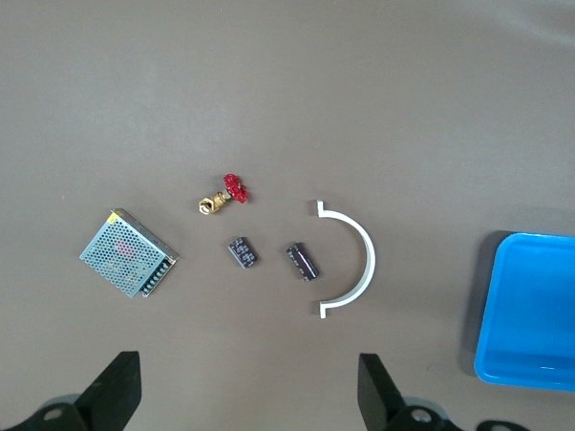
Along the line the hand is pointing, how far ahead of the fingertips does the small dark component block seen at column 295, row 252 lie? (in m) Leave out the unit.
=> 0.442
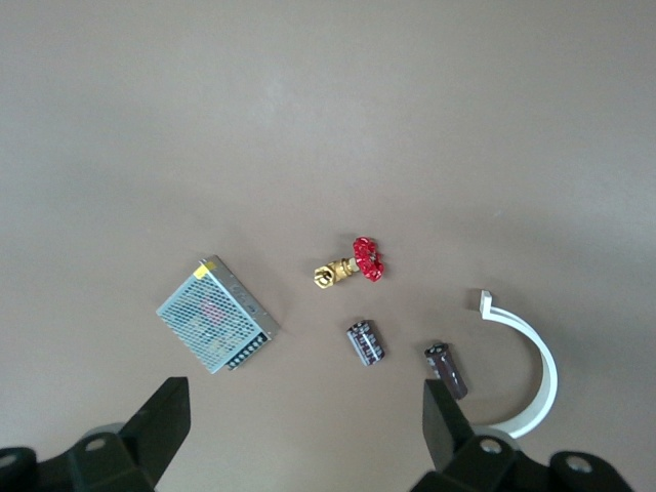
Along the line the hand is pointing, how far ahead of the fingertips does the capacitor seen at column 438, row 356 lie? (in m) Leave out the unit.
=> 0.283
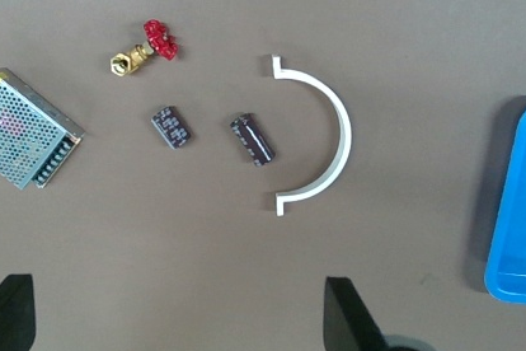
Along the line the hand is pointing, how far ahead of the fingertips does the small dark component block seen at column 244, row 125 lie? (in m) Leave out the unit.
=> 0.429
